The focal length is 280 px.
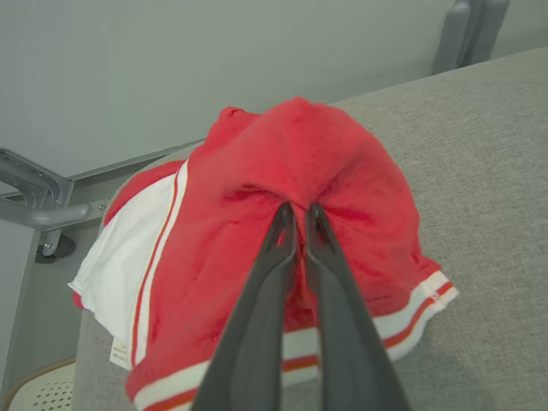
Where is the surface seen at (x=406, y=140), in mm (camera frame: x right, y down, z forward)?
(109, -54, 221)

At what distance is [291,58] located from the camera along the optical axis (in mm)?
495

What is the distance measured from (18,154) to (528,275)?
0.92m

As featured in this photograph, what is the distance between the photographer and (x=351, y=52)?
0.49 m

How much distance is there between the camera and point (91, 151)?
689mm

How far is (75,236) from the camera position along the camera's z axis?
76.2 cm

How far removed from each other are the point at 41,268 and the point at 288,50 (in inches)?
32.10

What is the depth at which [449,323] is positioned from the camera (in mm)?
161

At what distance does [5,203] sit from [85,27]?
0.45m

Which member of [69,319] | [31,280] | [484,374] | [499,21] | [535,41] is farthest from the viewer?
[31,280]

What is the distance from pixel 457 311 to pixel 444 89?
19.0 centimetres

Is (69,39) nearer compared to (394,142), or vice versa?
(394,142)

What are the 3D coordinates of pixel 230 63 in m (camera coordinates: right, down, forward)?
(-0.079, -0.257, 0.498)

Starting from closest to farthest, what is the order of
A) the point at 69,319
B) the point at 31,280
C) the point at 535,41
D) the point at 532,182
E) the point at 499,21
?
1. the point at 532,182
2. the point at 499,21
3. the point at 535,41
4. the point at 69,319
5. the point at 31,280

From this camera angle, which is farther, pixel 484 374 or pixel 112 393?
pixel 112 393

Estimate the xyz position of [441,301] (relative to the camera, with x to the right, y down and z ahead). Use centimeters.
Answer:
(8.5, 4.9, 13.6)

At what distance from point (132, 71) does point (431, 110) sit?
50.3cm

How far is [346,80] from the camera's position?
1.786 ft

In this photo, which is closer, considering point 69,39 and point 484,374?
point 484,374

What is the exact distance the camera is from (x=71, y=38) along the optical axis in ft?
1.44

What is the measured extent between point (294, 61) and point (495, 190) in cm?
42.4

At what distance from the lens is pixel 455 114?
0.721 ft

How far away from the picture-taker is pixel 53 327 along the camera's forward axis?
67.3 centimetres
